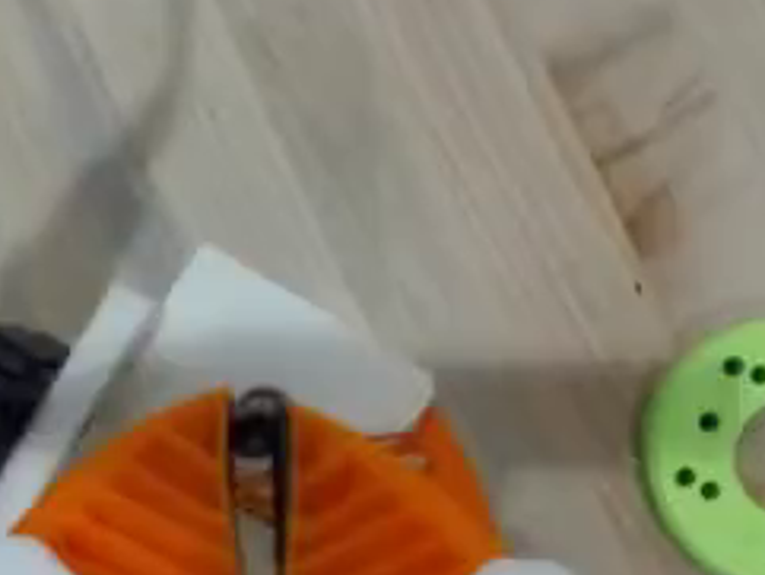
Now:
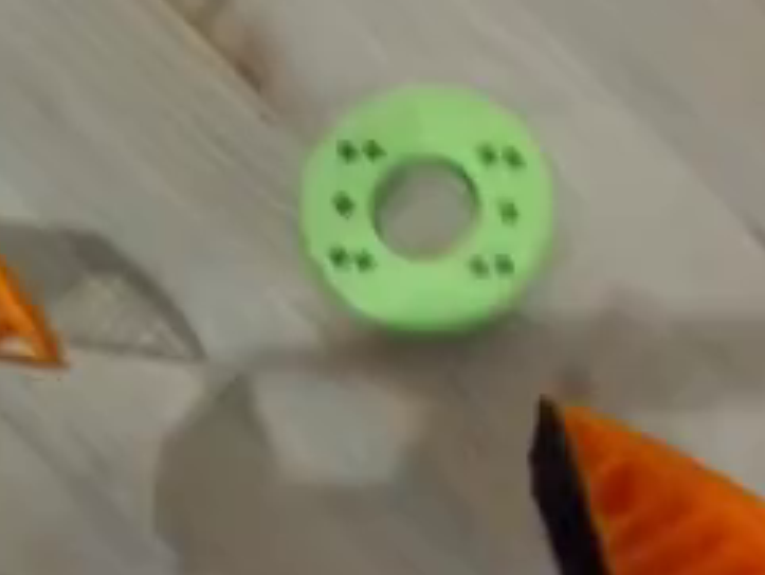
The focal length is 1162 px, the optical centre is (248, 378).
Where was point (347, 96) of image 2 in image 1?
[736, 296]
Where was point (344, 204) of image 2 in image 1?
[709, 422]
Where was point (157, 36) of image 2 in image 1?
[552, 163]
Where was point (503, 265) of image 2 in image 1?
out of view
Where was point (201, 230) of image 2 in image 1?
[528, 384]
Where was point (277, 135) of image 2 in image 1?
[646, 313]
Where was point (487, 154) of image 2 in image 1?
out of view
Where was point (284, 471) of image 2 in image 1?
out of view
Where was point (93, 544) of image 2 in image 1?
out of view
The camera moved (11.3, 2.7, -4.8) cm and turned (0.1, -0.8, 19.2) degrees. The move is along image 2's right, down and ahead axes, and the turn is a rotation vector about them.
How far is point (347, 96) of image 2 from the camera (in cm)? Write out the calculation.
In image 1: (736, 296)
Lens distortion: small
Without the rotation = (736, 296) rotated by (-0.1, 0.8, -19.2) degrees = (701, 138)
Disparity in x = 701 - 347 = 354 px
Pixels from centre = 701 - 248 = 453 px
Depth = (focal length · move right - pixels from centre · move ahead) / disparity = (1162 · 11.3 - 453 · (-4.8)) / 354 = (13130.6 - (-2174.4)) / 354 = 15305 / 354 = 43.2 cm
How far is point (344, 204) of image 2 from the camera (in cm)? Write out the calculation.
In image 1: (709, 422)
Lens distortion: small
Without the rotation = (709, 422) rotated by (-0.1, 0.8, -19.2) degrees = (717, 267)
Disparity in x = 717 - 344 = 373 px
Pixels from centre = 717 - 248 = 469 px
Depth = (focal length · move right - pixels from centre · move ahead) / disparity = (1162 · 11.3 - 469 · (-4.8)) / 373 = (13130.6 - (-2251.2)) / 373 = 15381.8 / 373 = 41.2 cm
